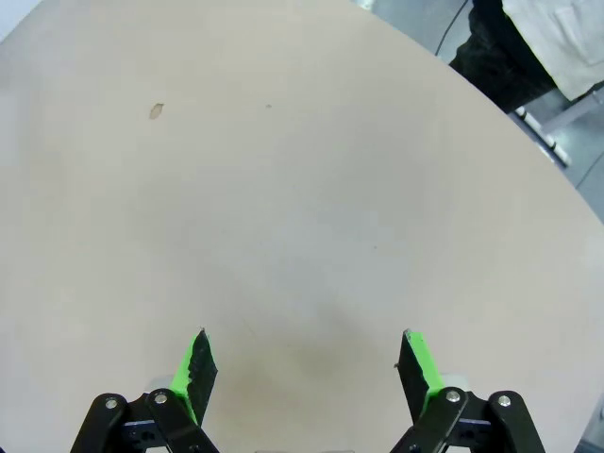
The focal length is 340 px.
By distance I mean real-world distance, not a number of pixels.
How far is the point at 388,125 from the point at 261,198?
130 mm

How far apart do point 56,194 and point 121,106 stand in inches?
3.73

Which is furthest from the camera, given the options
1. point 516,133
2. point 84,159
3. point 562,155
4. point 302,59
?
point 562,155

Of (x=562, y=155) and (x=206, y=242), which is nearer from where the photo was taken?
(x=206, y=242)

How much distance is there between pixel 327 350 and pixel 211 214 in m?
0.133

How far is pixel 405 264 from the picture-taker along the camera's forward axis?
0.868 feet

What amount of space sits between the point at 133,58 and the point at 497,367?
17.37 inches

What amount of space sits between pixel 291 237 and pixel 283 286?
0.121ft

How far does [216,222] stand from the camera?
249mm

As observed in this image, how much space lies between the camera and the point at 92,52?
258 mm

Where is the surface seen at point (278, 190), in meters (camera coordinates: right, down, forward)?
(-0.019, -0.037, 0.260)

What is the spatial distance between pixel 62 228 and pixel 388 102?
0.992ft

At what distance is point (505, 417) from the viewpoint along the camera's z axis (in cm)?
7.4

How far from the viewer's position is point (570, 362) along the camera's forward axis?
27.6 centimetres

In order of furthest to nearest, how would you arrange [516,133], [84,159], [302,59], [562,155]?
[562,155], [516,133], [302,59], [84,159]

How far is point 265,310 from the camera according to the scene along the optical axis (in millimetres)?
243

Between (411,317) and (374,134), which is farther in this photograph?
(374,134)

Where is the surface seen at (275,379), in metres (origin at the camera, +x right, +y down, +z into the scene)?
(-0.021, 0.103, 0.235)

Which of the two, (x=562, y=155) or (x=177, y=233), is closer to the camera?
(x=177, y=233)

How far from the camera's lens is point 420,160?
28.4 cm

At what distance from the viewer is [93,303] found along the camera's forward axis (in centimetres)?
22.4

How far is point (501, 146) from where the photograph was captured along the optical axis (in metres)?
0.304

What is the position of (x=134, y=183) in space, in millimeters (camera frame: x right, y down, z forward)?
(-133, -44, 244)
